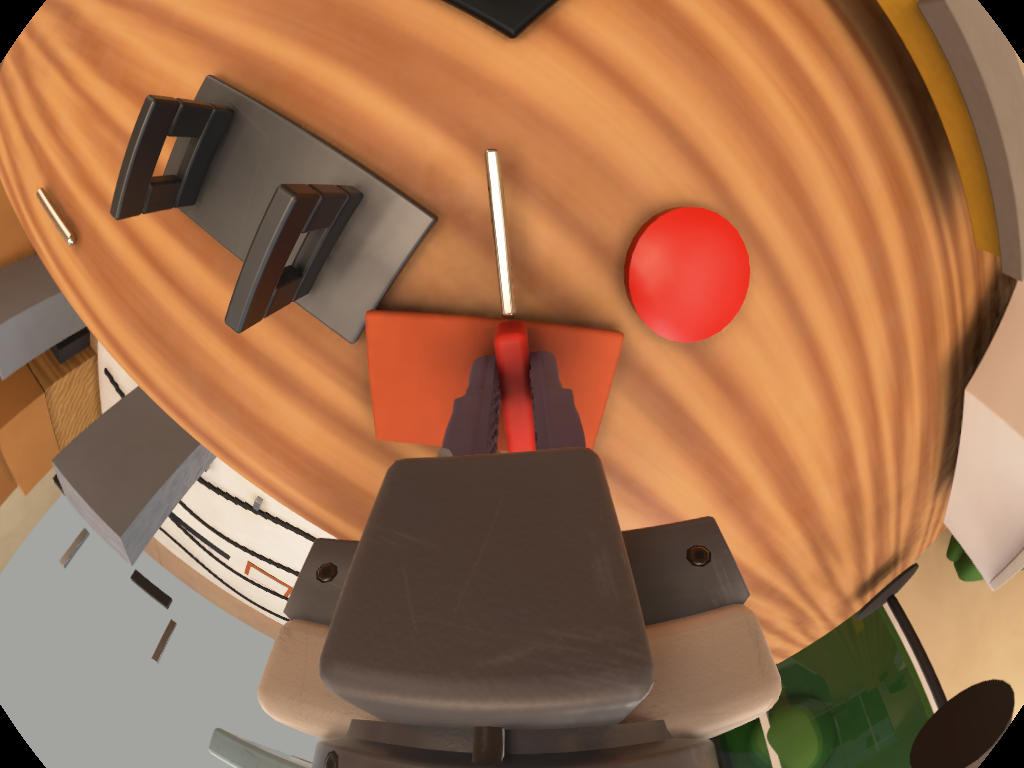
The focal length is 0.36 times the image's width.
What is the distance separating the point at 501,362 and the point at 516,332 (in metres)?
0.014

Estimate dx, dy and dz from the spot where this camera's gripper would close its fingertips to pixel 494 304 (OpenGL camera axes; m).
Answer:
(-0.010, 0.033, -0.008)

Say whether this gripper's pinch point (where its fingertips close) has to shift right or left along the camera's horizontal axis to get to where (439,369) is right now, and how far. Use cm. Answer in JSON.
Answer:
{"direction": "left", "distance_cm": 3.8}

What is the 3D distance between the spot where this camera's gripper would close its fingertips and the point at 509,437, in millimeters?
32

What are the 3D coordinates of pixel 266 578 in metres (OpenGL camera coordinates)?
(-1.457, -1.154, -1.599)

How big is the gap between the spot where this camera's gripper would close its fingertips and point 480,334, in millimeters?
24

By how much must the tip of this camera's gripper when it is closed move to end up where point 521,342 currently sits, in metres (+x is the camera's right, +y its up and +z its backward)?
(0.003, 0.010, 0.021)

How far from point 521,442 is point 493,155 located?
0.126 meters

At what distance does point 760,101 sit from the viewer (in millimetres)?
118

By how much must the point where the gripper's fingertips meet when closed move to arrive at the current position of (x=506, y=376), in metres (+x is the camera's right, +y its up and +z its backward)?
(-0.004, -0.003, 0.014)

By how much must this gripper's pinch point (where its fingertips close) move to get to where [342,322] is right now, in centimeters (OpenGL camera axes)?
(-8.9, 2.5, -0.4)

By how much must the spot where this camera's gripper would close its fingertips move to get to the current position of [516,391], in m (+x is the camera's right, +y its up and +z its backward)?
(0.001, -0.010, 0.011)

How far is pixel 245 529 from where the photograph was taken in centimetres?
139.0

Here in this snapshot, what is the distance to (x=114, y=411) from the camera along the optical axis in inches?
25.85

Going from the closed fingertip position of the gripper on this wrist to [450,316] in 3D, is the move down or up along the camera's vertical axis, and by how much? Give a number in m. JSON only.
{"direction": "up", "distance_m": 0.025}

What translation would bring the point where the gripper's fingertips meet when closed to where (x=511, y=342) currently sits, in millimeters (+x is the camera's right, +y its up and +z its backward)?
(-1, 10, 21)

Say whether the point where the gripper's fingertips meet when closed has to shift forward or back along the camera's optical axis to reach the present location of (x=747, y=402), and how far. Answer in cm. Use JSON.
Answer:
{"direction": "forward", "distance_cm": 3.4}

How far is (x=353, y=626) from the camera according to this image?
0.090 feet

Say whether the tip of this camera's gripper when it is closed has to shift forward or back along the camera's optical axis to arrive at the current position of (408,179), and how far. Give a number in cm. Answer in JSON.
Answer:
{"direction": "back", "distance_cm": 2.1}
